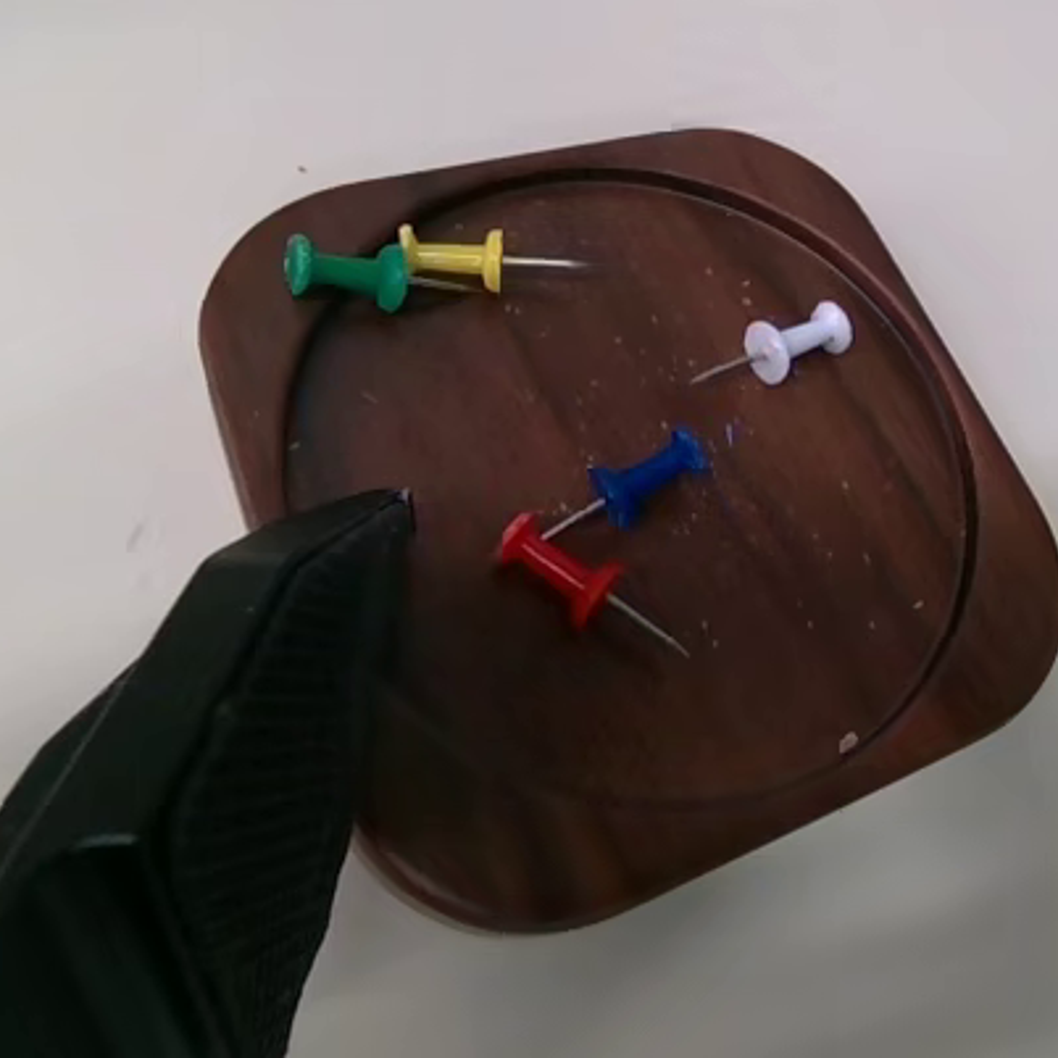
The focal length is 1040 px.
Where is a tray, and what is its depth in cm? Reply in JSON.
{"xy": [856, 577], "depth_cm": 13.3}
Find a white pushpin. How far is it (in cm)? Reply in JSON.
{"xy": [767, 348], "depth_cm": 14.0}
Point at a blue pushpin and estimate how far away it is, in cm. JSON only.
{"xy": [622, 490], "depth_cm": 12.6}
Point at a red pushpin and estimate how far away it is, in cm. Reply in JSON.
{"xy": [585, 585], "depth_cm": 11.8}
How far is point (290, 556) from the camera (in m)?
0.08
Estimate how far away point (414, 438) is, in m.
0.12
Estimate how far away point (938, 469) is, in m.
0.14
